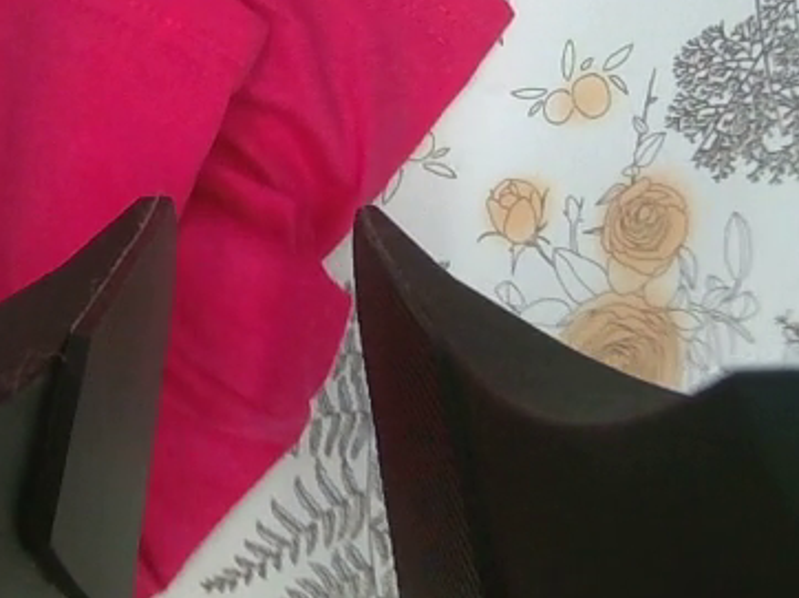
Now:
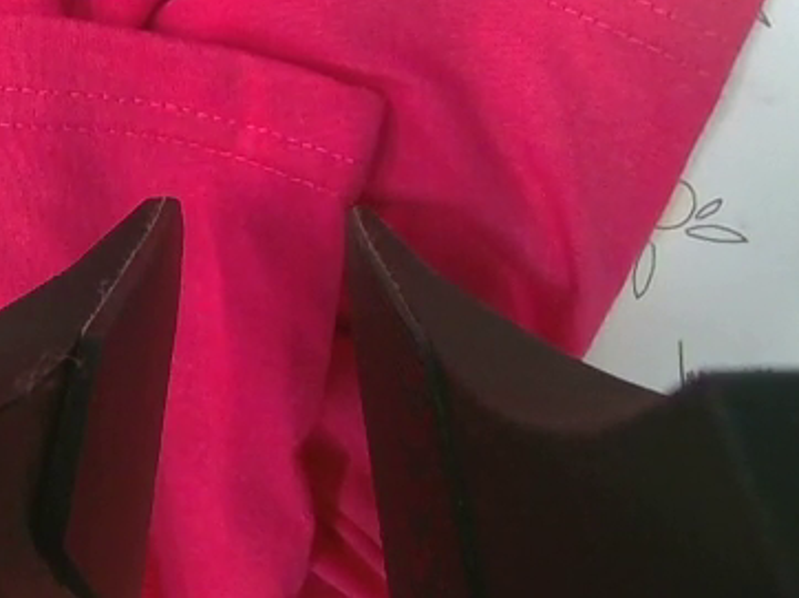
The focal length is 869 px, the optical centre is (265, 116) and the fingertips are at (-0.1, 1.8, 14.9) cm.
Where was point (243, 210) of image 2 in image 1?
[155, 83]
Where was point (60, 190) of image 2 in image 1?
[9, 30]
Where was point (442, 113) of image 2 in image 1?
[304, 46]
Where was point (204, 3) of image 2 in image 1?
out of view
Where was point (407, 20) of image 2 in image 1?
out of view
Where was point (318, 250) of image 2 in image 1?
[203, 123]
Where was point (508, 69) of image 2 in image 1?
[351, 28]
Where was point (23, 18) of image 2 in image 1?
out of view
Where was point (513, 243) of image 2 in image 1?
[326, 150]
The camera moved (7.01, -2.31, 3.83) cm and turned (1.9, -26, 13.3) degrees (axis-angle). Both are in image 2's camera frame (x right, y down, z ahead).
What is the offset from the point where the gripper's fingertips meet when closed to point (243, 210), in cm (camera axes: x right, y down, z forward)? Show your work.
Match in image 1: (155, 83)
Lens distortion: small
With the camera's turn undone = (155, 83) rotated by (-1.9, 26, -13.3) degrees = (555, 91)
Shift in x = 555 − 243 = 312 px
Pixels from centre = 555 − 265 = 290 px
Depth = (focal length × move right − pixels from centre × move ahead) / shift = (869 × 7.01 − 290 × 3.83) / 312 = (6091.69 − 1110.7) / 312 = 4980.99 / 312 = 16.0 cm
Right of the camera = (x − centre x) × depth / focal length = (243 − 265) × 16.0 / 869 = -0.4 cm
Down from the camera = (y − centre y) × depth / focal length = (210 − 116) × 16.0 / 869 = 1.7 cm
From the fingertips = (right, down, depth) − fingertips = (-0.4, 1.7, 16.0) − (-0.1, 1.8, 14.9) = (-0.3, -0.1, 1.1) cm
Would the fingertips close on that exact spot? maybe
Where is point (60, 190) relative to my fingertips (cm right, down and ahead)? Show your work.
Match in image 1: (9, 30)
Lens distortion: small
With the camera's turn undone = (9, 30) rotated by (-1.9, 26, -13.3) degrees = (399, 75)
Shift in x = 399 − 60 = 339 px
Pixels from centre = 399 − 265 = 134 px
Depth = (focal length × move right − pixels from centre × move ahead) / shift = (869 × 7.01 − 134 × 3.83) / 339 = (6091.69 − 513.22) / 339 = 5578.47 / 339 = 16.5 cm
Right of the camera = (x − centre x) × depth / focal length = (60 − 265) × 16.5 / 869 = -3.9 cm
Down from the camera = (y − centre y) × depth / focal length = (190 − 116) × 16.5 / 869 = 1.4 cm
From the fingertips = (right, down, depth) − fingertips = (-3.9, 1.4, 16.5) − (-0.1, 1.8, 14.9) = (-3.8, -0.4, 1.6) cm
Would the fingertips close on that exact spot? maybe
